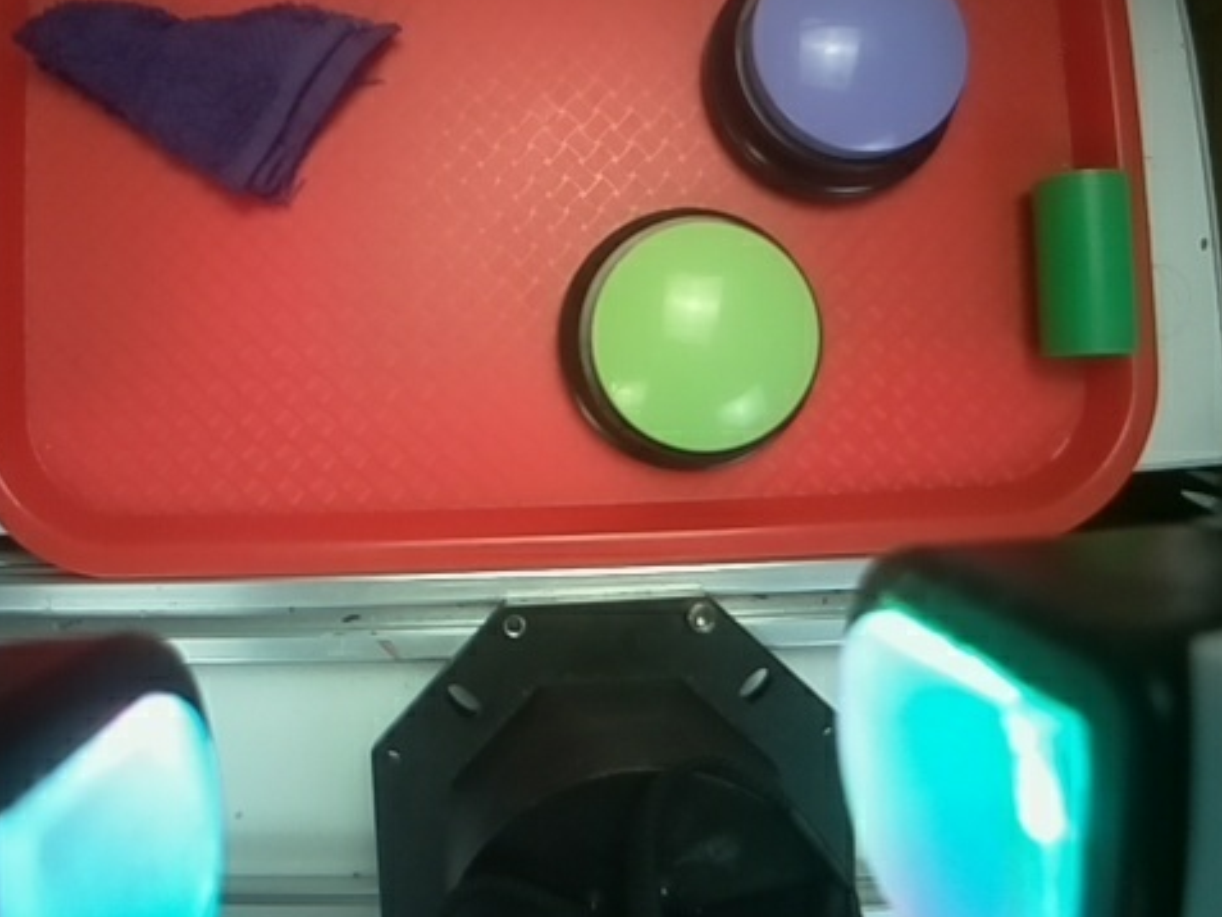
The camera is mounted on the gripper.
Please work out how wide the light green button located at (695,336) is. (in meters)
approx. 0.07 m

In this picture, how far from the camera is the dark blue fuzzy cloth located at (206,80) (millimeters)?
approx. 280 mm

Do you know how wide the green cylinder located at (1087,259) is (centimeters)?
approx. 3 cm

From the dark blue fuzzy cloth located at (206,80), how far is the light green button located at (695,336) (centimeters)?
approx. 18 cm

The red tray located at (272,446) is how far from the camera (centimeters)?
approx. 29 cm

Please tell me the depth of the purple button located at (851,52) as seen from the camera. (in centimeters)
approx. 26 cm

